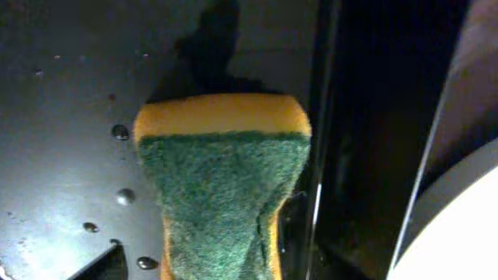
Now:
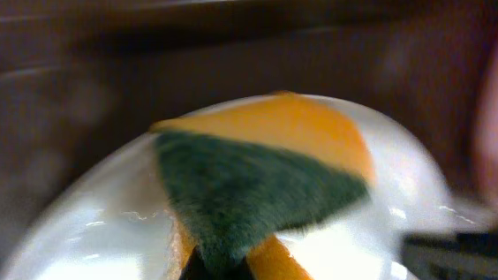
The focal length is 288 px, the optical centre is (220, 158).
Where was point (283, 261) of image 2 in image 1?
out of view
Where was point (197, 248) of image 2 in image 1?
moved
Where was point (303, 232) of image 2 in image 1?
out of view
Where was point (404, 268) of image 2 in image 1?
out of view
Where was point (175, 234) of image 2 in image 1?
out of view
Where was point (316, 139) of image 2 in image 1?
out of view
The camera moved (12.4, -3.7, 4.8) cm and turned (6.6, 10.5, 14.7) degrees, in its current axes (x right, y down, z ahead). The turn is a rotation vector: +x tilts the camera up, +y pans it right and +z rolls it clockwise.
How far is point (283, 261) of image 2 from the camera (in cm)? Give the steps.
In image 1: out of view, so can't triangulate
Depth by eye ≈ 10.3 cm
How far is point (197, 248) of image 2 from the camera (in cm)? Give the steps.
In image 1: it moved, so can't triangulate
Depth by eye ≈ 8.1 cm
